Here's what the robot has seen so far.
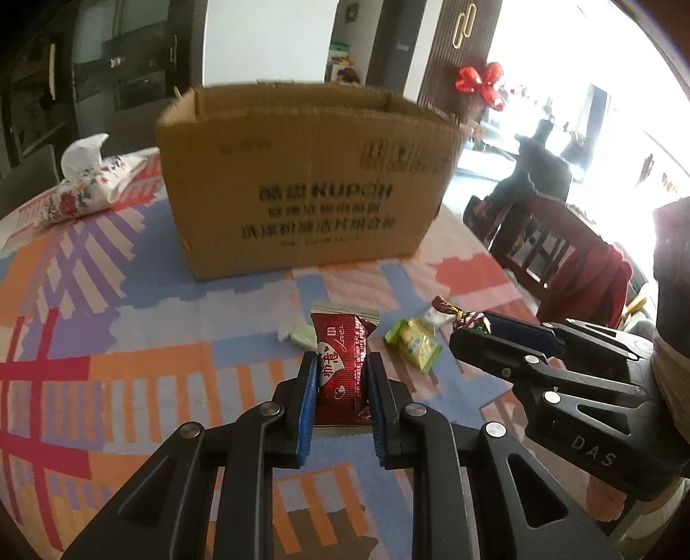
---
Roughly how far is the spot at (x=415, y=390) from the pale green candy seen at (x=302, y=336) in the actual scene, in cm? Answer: Between the spot at (x=415, y=390) and the pale green candy seen at (x=302, y=336), the distance is 9.6 cm.
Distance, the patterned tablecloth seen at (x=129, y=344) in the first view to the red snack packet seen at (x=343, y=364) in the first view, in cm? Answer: A straight line from the patterned tablecloth seen at (x=129, y=344) in the first view to the red snack packet seen at (x=343, y=364) in the first view would be 18.7 cm long.
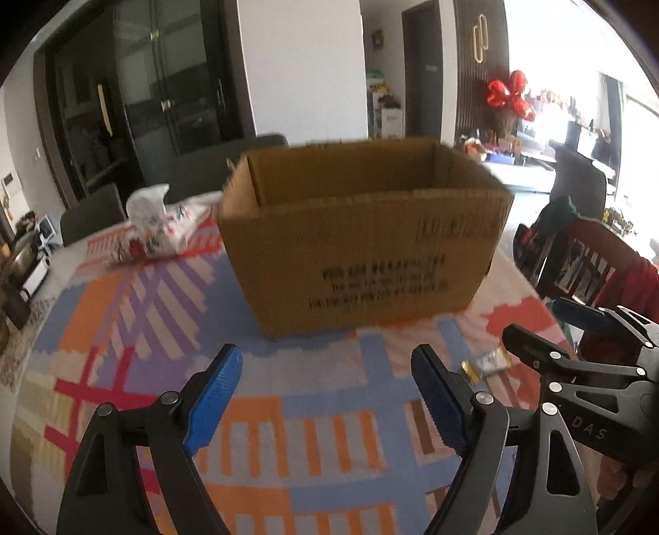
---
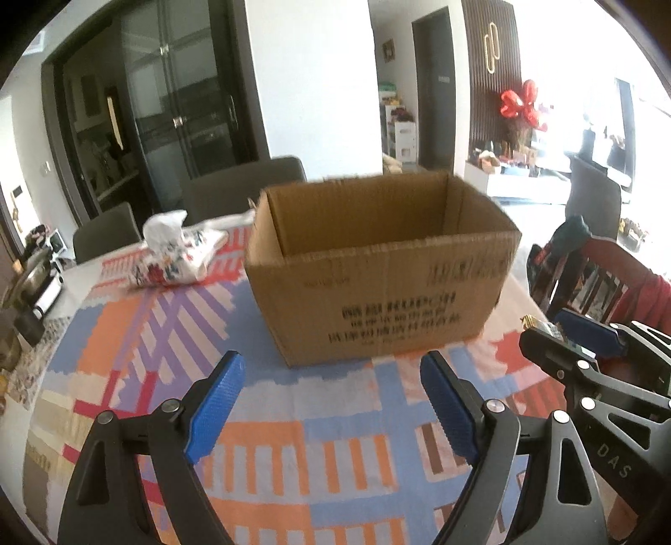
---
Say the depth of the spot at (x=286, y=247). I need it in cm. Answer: Seen from the camera, the spot at (x=286, y=247) lies at a depth of 32.5 cm.
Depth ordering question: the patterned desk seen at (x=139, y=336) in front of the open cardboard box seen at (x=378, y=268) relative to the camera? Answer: no
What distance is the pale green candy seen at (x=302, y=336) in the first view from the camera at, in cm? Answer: The depth at the pale green candy seen at (x=302, y=336) in the first view is 19.2 cm.
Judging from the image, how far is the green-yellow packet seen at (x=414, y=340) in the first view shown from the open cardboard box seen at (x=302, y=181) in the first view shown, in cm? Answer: distance from the green-yellow packet seen at (x=414, y=340) in the first view shown to the open cardboard box seen at (x=302, y=181) in the first view shown is roughly 14.5 cm
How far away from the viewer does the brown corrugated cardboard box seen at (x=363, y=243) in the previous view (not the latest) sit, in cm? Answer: Along the camera's viewing axis, the brown corrugated cardboard box seen at (x=363, y=243) in the previous view (not the latest) is 17.2 cm out.
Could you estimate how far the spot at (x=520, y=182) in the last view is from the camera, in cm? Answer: In camera coordinates, the spot at (x=520, y=182) in the last view has a depth of 172.8 cm.
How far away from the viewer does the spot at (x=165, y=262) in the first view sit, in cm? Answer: The distance between the camera and the spot at (x=165, y=262) in the first view comes out to 22.6 cm.
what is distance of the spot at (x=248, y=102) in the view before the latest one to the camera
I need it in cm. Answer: The spot at (x=248, y=102) in the view before the latest one sits 98.6 cm from the camera.
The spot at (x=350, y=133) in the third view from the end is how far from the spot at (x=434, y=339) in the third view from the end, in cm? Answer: The estimated distance from the spot at (x=350, y=133) in the third view from the end to the spot at (x=434, y=339) in the third view from the end is 17.3 cm.
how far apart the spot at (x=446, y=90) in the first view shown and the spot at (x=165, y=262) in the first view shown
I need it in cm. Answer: Straight-line distance, the spot at (x=446, y=90) in the first view shown to the spot at (x=165, y=262) in the first view shown: 266.3 cm.
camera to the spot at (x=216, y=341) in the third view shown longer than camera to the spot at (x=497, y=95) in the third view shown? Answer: no
